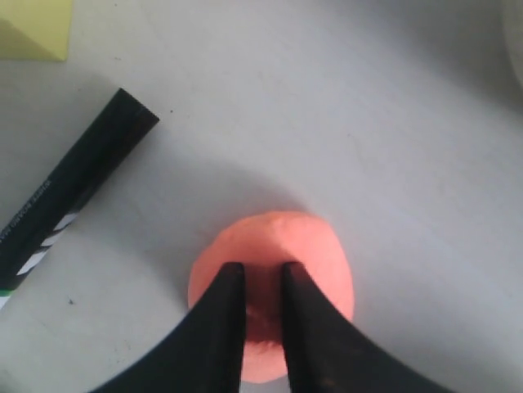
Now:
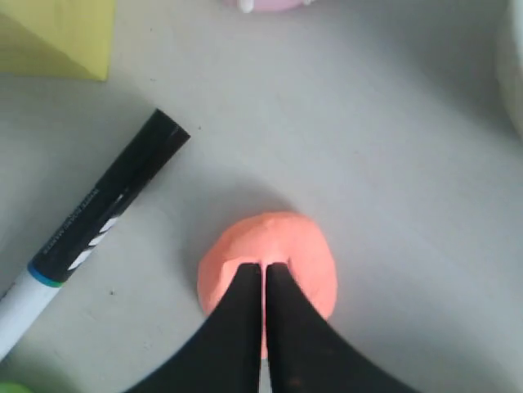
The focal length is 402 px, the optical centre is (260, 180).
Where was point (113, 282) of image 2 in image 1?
[72, 290]
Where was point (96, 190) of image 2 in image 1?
[49, 181]
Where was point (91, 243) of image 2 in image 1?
[44, 243]
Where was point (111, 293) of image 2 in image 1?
[71, 302]
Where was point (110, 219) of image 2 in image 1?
[67, 215]
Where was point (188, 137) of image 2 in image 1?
[157, 120]
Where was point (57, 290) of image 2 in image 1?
[6, 299]
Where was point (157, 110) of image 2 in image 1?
[120, 90]
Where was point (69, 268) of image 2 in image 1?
[19, 272]
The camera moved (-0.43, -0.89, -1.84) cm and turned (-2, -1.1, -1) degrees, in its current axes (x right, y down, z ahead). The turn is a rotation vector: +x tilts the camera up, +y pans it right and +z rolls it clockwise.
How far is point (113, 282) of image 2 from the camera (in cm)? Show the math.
In image 1: (72, 290)
Lens distortion: small
Without the rotation = (72, 290) rotated by (2, 1.1, 1) degrees = (81, 271)
Shift in x = 81 - 113 = -32 px
Pixels from centre = 81 - 260 = -179 px
Depth = (focal length * move right - pixels from centre * move ahead) / shift = (402 * (-0.43) - (-179) * (-1.84)) / (-32) = (-172.86 - 329.36) / (-32) = -502.22 / (-32) = 15.7 cm
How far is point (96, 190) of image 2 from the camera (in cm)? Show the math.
In image 1: (49, 181)
Lens distortion: small
Without the rotation = (49, 181) rotated by (2, 1.1, 1) degrees = (59, 163)
Shift in x = 59 - 96 = -37 px
Pixels from centre = 59 - 260 = -201 px
Depth = (focal length * move right - pixels from centre * move ahead) / shift = (402 * (-0.43) - (-201) * (-1.84)) / (-37) = (-172.86 - 369.84) / (-37) = -542.7 / (-37) = 14.7 cm
